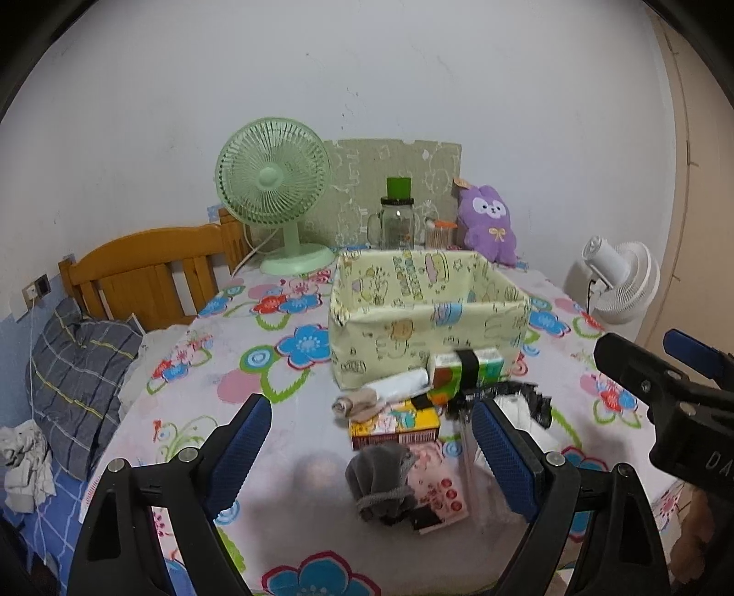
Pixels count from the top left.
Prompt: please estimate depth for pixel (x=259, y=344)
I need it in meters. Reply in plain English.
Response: Pixel (x=259, y=344) is at a depth of 0.362m.

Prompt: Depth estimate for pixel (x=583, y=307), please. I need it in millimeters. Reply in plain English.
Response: Seen from the camera, pixel (x=583, y=307) lies at a depth of 872mm.

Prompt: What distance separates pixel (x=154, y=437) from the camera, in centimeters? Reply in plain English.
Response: Pixel (x=154, y=437) sits 21.7cm from the camera.

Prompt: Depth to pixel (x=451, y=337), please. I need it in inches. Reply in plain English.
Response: The camera sees pixel (x=451, y=337) at a depth of 10.1in.

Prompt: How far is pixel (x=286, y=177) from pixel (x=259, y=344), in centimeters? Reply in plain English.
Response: Between pixel (x=286, y=177) and pixel (x=259, y=344), the distance is 29.2cm.

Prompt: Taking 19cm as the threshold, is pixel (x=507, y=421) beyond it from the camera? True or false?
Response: False.

